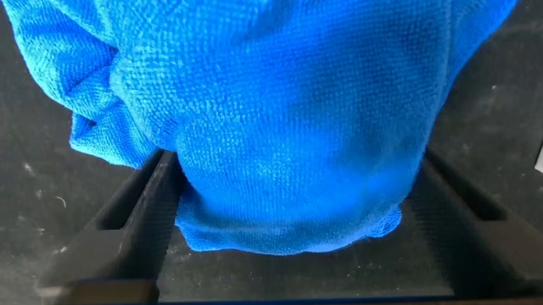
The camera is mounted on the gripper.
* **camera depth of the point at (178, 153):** 3.5 inches.
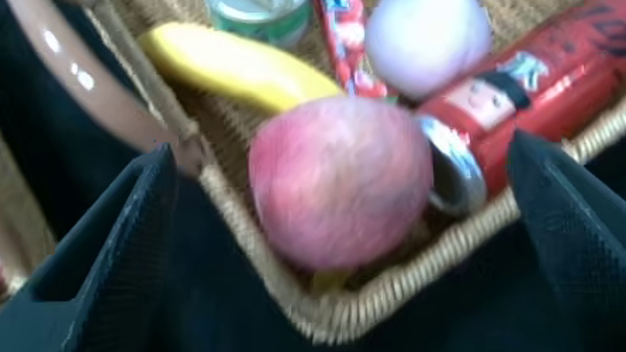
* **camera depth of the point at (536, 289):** 9.2 inches.
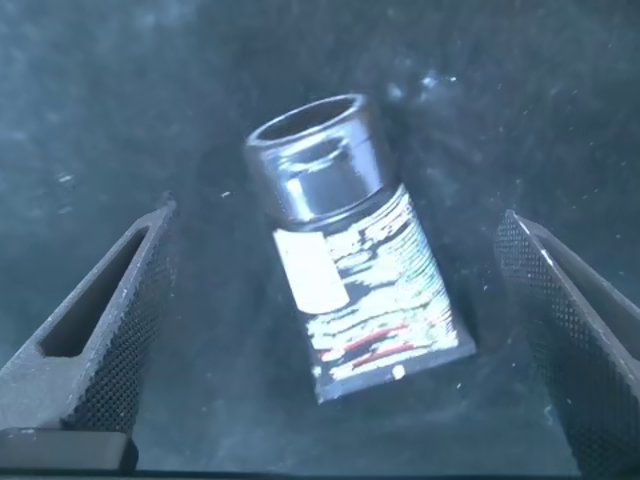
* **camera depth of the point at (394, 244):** 5.9 inches.
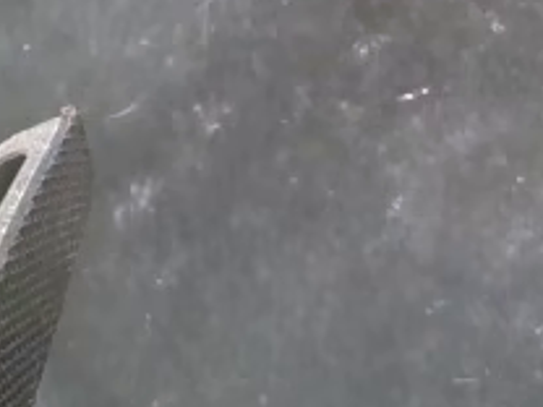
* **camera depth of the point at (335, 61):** 12.1 inches.
